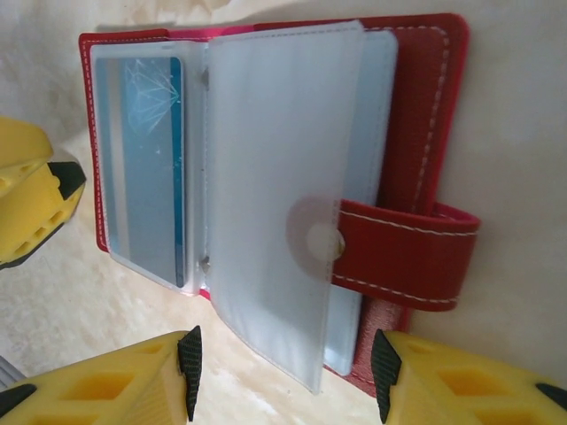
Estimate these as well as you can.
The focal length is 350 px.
How far back from the lens is the surface at <178, 336> in inches? A rough figure will do. Say it as you would aloud.
Three inches
Need to know if the surface at <431, 45> is further from the camera than the surface at <135, 81>.
No
Distance of the surface at <502, 75> from the lens in inches? A rough figure will do. Say it as you would aloud.
Three inches
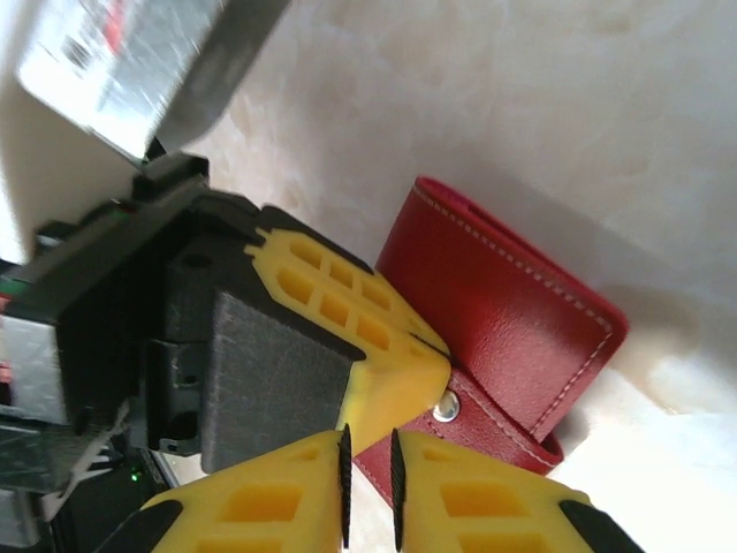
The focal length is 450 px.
How far back from the lens is the surface at <516, 61> in inches? A rough figure will do. Say it as you would aloud.
Five inches
Need to know if the surface at <690, 43> is further from the camera than the surface at <539, 182>.
No
Distance of the surface at <736, 234> from the lens in inches? A rough figure will do. Say it as you would aloud.
Four inches
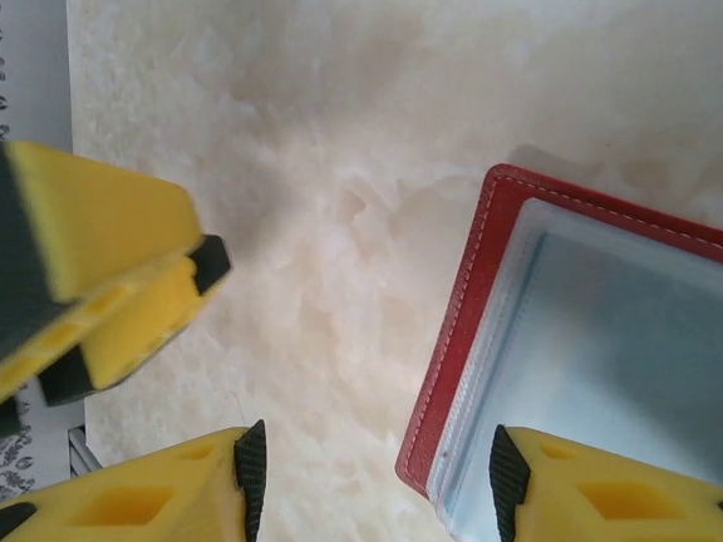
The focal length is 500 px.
How far back from the lens is the surface at <544, 146> in inches? A rough figure will do. Say it as you would aloud.
Five inches
Need to know if the surface at <323, 363> is further from the camera than the surface at <157, 518>.
Yes
Distance of the surface at <471, 196> from the lens in inches? A rough figure will do. Say it as you would aloud.
Six inches
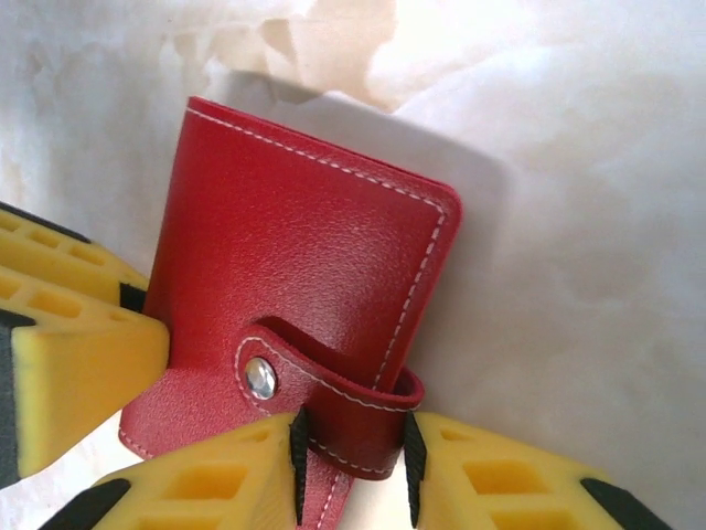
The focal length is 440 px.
How far back from the lens is the surface at <118, 292> in inches? A rough figure will do. Say it as you would aloud.
Five inches
Need to know if the surface at <52, 46> is further from the camera than the surface at <274, 501>.
Yes
Distance of the surface at <578, 340> from the lens in inches? A rough figure will do. Say it as you would aloud.
Three inches
